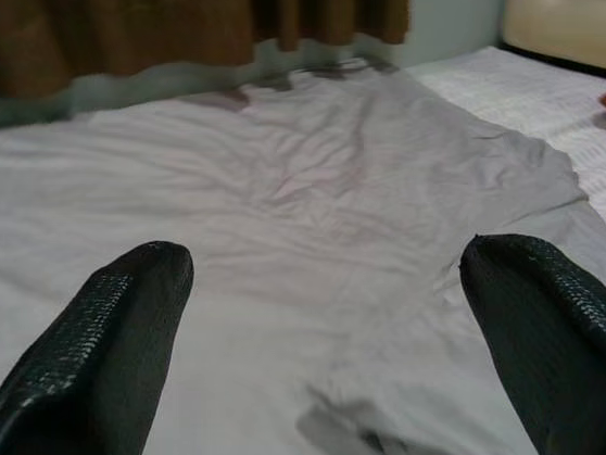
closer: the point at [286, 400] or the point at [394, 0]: point at [286, 400]
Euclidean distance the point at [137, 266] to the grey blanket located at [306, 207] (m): 0.544
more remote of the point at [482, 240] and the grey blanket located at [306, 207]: grey blanket located at [306, 207]
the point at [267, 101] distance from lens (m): 0.924
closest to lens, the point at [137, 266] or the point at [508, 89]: point at [137, 266]
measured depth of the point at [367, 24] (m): 0.994
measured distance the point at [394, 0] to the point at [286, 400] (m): 0.869
